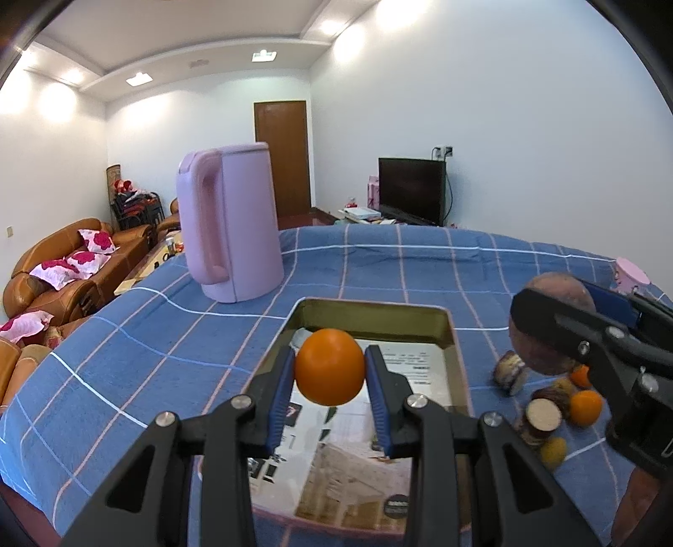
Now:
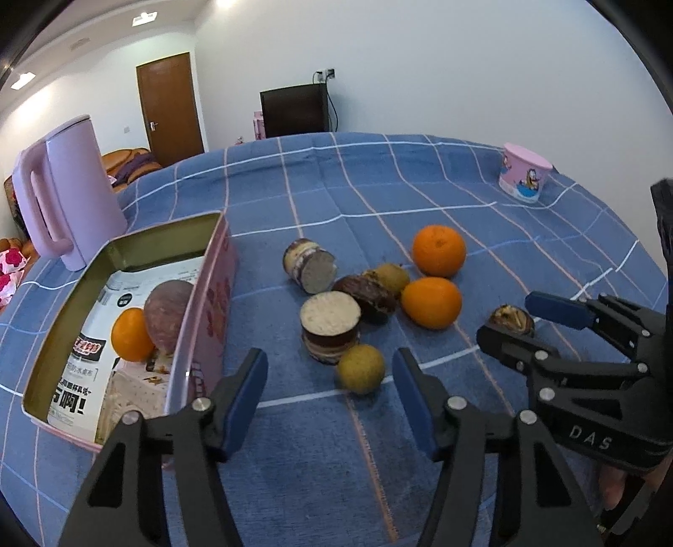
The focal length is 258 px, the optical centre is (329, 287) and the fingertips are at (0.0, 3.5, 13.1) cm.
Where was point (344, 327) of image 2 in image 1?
[554, 425]
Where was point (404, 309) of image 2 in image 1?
[570, 411]
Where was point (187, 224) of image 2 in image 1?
[407, 310]
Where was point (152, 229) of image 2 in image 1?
[366, 303]
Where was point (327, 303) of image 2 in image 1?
[542, 408]
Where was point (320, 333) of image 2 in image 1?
[542, 428]
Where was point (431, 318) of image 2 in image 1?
[584, 418]
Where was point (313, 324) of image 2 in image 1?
[538, 422]
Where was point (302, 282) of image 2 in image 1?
[512, 387]
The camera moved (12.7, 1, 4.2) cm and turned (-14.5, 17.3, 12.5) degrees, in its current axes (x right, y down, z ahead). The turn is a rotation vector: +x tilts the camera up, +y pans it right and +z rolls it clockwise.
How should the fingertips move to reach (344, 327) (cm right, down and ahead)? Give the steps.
Same point in image 1: (554, 425)
Lens distortion: too large to triangulate
Depth ≈ 13.3 cm
Right of the camera = (x − centre x) × depth / focal length = (344 − 329) × 13.3 / 258 = 0.8 cm
Down from the camera = (y − centre y) × depth / focal length = (327 − 287) × 13.3 / 258 = 2.1 cm
From the fingertips = (right, down, depth) − fingertips = (0.8, 2.1, 13.3) − (0.0, 3.5, 13.1) = (0.8, -1.4, 0.2) cm
Is that point where the fingertips would close? maybe
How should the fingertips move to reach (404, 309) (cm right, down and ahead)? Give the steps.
Same point in image 1: (570, 411)
Lens distortion: too large to triangulate
Depth ≈ 16.5 cm
Right of the camera ≈ 5.0 cm
Down from the camera ≈ 1.4 cm
From the fingertips = (right, down, depth) − fingertips = (5.0, 1.4, 16.5) − (0.0, 3.5, 13.1) = (5.0, -2.1, 3.4) cm
Is that point where the fingertips would close? no
